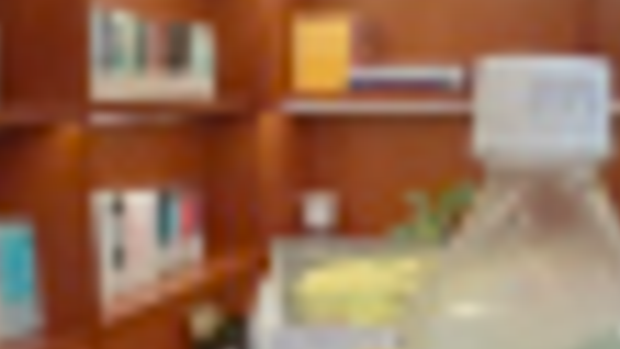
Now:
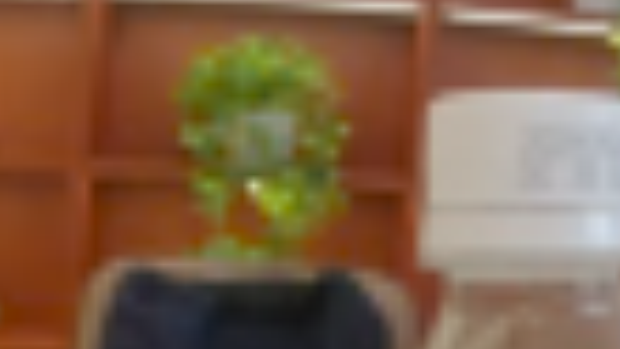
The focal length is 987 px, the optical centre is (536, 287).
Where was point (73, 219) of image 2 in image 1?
hidden
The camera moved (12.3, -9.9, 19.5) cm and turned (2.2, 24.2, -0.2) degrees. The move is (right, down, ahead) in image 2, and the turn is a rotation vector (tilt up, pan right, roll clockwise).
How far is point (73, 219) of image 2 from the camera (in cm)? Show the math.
Same point in image 1: hidden, so can't triangulate
Estimated depth ≈ 219.3 cm
